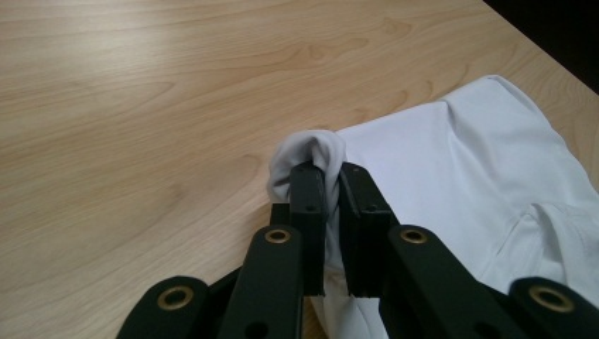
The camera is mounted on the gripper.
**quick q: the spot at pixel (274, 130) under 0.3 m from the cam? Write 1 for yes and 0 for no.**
1

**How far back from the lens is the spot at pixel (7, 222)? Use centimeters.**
11.5

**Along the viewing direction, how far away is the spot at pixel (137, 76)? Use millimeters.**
167

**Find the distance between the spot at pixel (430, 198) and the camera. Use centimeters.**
18.2

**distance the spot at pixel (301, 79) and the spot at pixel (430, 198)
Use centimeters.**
11.1

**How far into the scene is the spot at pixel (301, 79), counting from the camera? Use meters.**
0.204

